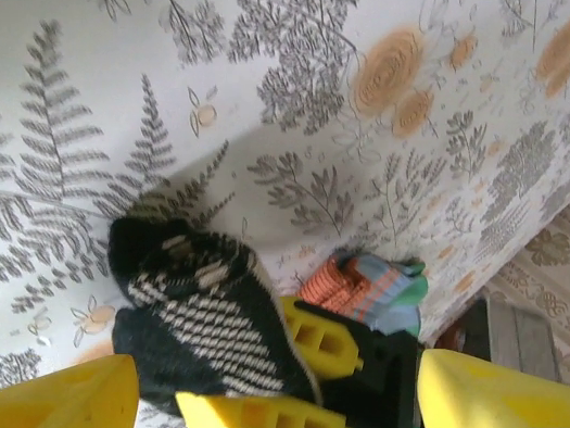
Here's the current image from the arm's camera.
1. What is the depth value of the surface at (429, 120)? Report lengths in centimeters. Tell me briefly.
Measured from the camera, the surface at (429, 120) is 24.3 centimeters away.
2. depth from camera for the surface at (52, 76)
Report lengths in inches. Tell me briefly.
From the viewpoint of this photo, the surface at (52, 76) is 4.3 inches away.
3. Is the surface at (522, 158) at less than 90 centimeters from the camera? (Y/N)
Y
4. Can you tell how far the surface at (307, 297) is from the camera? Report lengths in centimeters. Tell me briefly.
The estimated depth of the surface at (307, 297) from the camera is 27.1 centimeters.
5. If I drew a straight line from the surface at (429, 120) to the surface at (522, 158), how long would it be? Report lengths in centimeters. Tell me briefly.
The real-world distance between the surface at (429, 120) and the surface at (522, 158) is approximately 20.0 centimeters.
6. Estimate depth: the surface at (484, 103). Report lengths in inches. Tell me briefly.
The camera is separated from the surface at (484, 103) by 10.8 inches.
